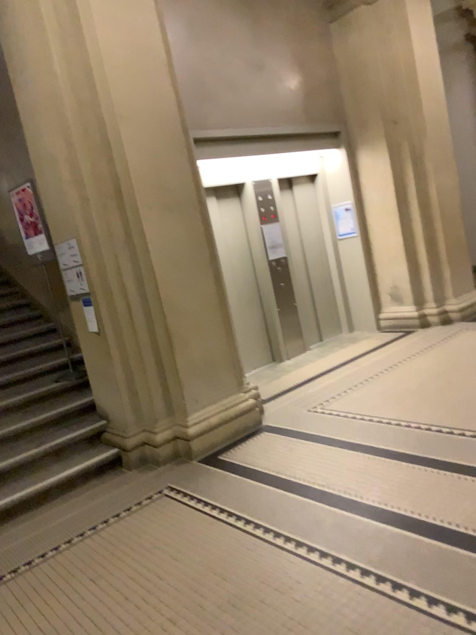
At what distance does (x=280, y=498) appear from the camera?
10.0ft

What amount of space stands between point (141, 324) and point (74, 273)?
706 millimetres

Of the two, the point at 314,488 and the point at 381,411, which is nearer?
the point at 314,488

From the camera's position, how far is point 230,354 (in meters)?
4.36

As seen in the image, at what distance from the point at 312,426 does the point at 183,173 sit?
7.24 ft

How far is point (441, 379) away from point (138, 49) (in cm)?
354

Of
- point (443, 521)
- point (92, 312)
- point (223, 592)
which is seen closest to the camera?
point (223, 592)

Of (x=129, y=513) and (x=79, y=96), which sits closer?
(x=129, y=513)

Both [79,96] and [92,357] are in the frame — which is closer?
[79,96]

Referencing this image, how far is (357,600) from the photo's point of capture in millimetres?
2098

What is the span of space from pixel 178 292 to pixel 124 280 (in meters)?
0.42

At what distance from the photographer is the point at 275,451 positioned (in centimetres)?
375

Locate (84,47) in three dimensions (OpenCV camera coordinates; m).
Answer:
(-1.10, -1.91, 3.79)

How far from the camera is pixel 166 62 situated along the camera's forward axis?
3.99 m

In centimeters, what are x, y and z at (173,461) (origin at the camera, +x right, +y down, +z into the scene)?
(-48, 115, 398)

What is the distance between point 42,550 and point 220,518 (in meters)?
1.06

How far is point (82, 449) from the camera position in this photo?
421cm

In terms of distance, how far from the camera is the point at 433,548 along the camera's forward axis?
2.31 metres

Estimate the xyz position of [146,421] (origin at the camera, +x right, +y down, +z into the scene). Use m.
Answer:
(-0.71, 0.88, 4.12)

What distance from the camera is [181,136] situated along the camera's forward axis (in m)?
4.11

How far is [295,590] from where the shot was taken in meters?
2.24

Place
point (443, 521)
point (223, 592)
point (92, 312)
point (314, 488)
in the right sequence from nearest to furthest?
point (223, 592)
point (443, 521)
point (314, 488)
point (92, 312)

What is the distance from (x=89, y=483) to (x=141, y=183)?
2.24 meters
